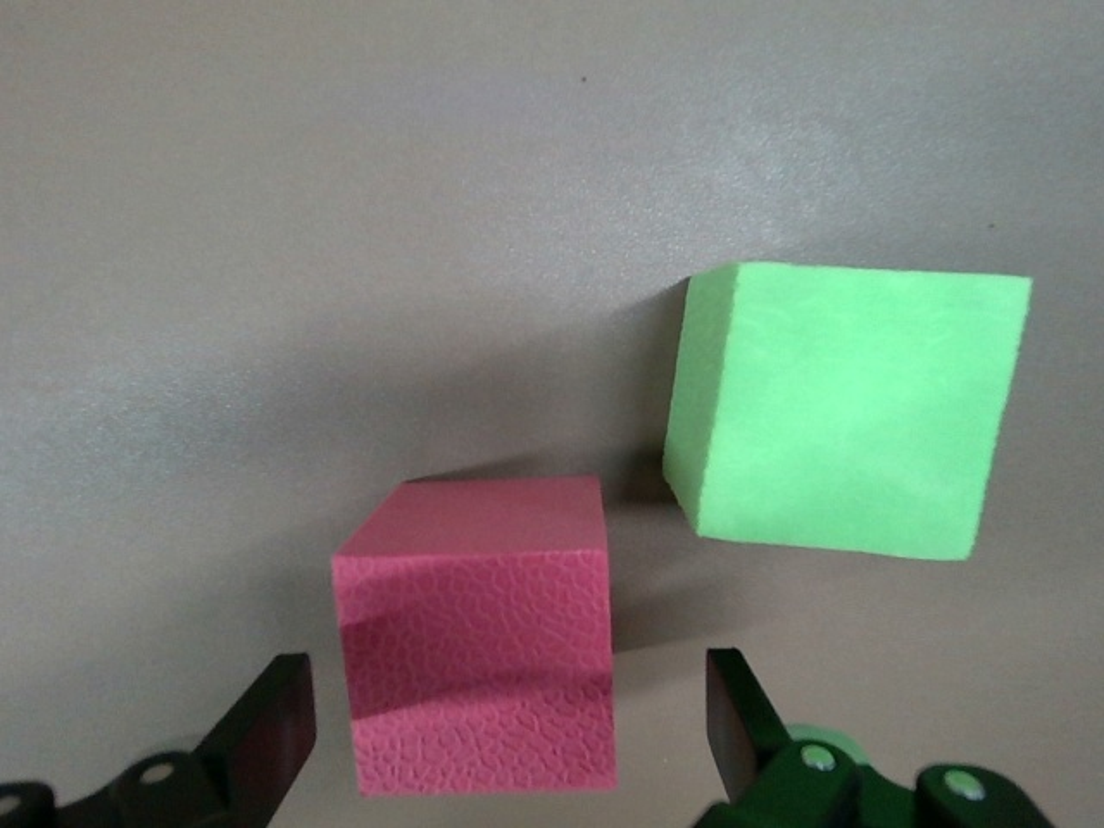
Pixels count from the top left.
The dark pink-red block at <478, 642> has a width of 0.057m.
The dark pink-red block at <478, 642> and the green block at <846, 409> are 0.090m apart.
